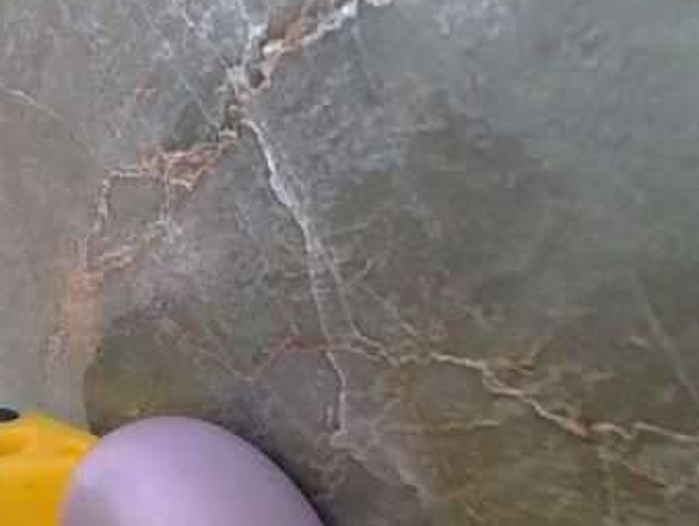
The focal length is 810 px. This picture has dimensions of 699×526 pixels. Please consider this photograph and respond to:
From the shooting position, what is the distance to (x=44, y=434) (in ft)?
0.449

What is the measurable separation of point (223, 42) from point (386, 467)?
0.166 feet

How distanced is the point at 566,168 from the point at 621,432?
0.074 ft

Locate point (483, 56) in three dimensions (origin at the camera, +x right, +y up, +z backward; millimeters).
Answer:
(11, 17, -68)

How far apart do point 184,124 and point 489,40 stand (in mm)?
44

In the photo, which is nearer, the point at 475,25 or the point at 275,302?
the point at 475,25

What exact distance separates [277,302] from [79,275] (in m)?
0.049

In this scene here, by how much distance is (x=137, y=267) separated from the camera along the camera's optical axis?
116 mm

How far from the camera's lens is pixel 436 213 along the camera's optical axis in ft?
0.249

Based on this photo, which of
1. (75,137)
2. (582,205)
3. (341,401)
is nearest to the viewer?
(582,205)

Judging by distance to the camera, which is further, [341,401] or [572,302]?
[341,401]

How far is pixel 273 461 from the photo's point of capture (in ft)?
0.349

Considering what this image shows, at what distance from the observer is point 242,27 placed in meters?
0.087

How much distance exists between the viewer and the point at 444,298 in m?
0.078

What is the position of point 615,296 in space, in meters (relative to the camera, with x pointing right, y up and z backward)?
(0.021, -0.003, -0.066)

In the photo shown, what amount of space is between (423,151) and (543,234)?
0.014 meters

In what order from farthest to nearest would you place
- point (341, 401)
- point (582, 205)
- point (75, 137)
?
point (75, 137)
point (341, 401)
point (582, 205)

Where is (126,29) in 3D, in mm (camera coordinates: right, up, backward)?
(-28, 29, -101)

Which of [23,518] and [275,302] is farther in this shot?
[23,518]

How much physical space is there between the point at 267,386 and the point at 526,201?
46mm

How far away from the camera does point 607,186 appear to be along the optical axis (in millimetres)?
64

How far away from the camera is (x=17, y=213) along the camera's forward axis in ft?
0.457

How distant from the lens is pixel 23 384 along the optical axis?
0.163 m
